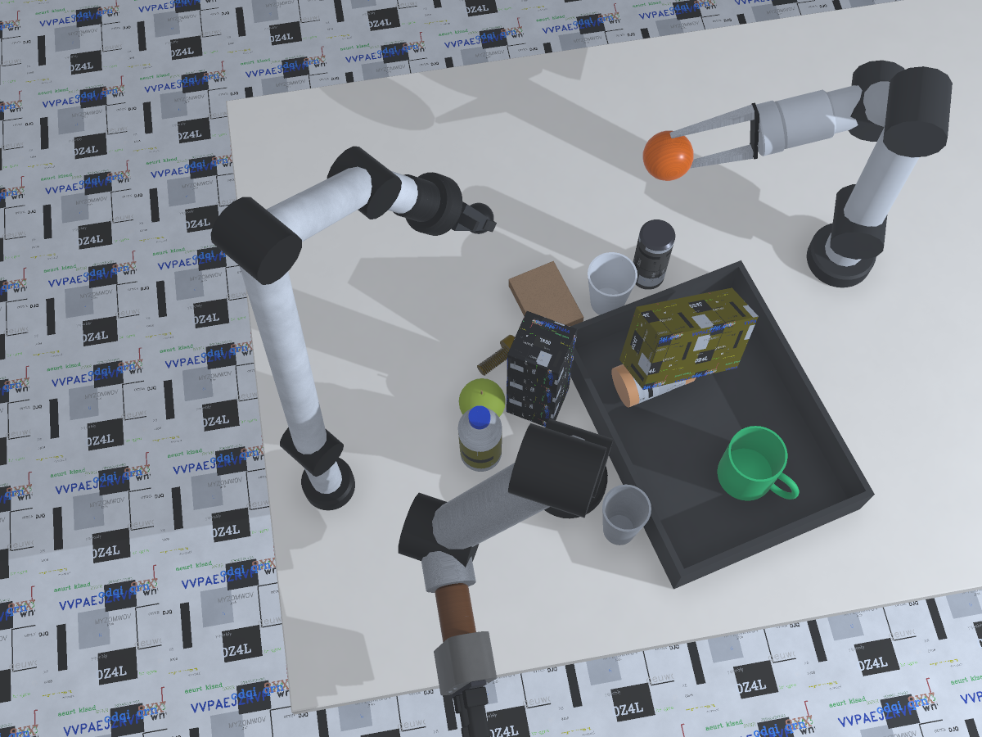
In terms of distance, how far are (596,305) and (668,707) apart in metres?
0.968

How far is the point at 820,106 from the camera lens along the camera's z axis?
165.4 centimetres

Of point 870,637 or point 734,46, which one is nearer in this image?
point 734,46

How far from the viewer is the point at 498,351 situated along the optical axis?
70.06 inches

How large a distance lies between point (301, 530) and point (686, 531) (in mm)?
554

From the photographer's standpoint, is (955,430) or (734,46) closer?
(955,430)

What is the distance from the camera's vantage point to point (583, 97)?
6.532 feet

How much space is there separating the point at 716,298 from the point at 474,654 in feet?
2.010

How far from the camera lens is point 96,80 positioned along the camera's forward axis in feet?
9.693

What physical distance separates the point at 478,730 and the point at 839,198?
93.5 centimetres

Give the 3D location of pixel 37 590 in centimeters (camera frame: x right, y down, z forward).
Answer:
(-94.5, 46.1, 245.1)

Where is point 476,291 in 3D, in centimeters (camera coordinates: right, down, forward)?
(-2.2, -12.0, 184.8)

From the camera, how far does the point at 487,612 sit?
1.652 meters

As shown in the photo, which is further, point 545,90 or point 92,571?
point 92,571

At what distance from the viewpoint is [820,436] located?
1.721 meters

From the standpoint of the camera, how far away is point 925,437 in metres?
1.749

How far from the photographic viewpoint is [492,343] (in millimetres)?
1813
